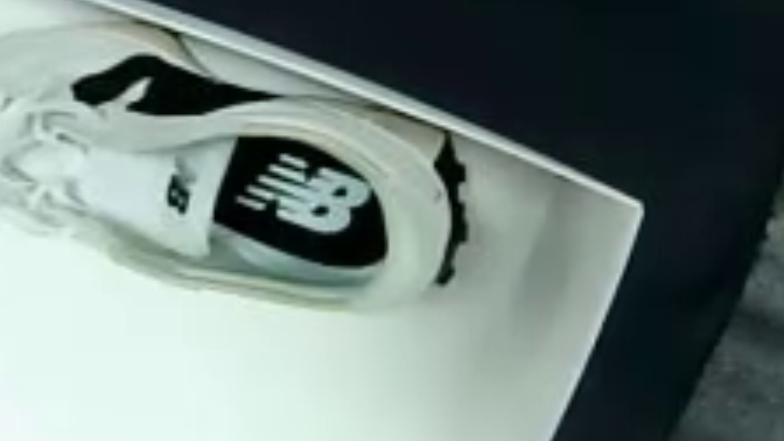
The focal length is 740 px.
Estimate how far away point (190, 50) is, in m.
0.384
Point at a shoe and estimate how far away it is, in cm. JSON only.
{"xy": [89, 131], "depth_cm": 31.5}
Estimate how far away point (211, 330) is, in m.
0.398
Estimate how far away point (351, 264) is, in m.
0.337
